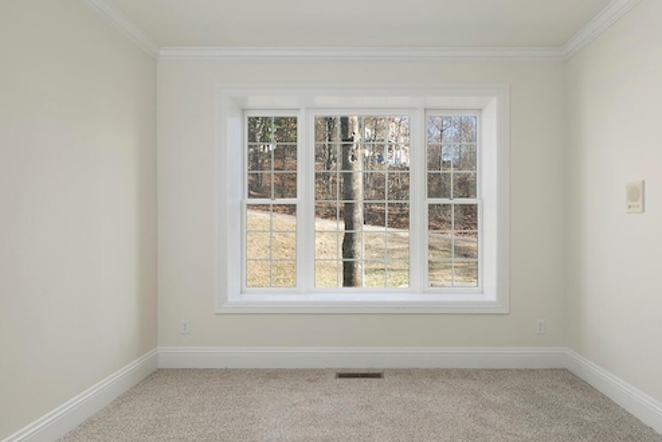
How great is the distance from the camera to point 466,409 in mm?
3105

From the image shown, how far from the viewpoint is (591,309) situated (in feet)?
11.5

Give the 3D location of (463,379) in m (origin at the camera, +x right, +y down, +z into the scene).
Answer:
(1.06, 1.26, 3.68)

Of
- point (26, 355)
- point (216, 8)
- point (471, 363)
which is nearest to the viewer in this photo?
point (26, 355)

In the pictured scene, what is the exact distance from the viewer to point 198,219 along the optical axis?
13.5 ft

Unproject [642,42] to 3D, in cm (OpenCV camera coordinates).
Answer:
(197, -113, 284)

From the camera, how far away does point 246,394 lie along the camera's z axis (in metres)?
3.49

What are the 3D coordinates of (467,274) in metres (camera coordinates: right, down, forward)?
(1.30, 0.51, 4.38)

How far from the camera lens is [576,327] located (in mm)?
3748

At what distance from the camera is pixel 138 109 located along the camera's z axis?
3.84m

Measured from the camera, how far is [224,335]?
413cm

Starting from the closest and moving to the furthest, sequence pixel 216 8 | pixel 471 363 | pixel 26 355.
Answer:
pixel 26 355 → pixel 216 8 → pixel 471 363

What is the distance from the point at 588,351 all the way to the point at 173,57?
4.15 metres

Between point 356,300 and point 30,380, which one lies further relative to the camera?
point 356,300

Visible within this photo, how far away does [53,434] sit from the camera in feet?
9.27

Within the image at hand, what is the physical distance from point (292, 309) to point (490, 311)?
1703mm

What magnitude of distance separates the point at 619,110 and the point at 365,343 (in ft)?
8.67

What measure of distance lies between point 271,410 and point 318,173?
218 cm

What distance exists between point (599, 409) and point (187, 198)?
11.5ft

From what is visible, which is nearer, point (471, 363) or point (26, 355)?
point (26, 355)

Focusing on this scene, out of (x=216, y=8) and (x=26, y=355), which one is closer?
(x=26, y=355)

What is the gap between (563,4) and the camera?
10.2 feet

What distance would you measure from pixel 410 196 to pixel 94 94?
264 cm
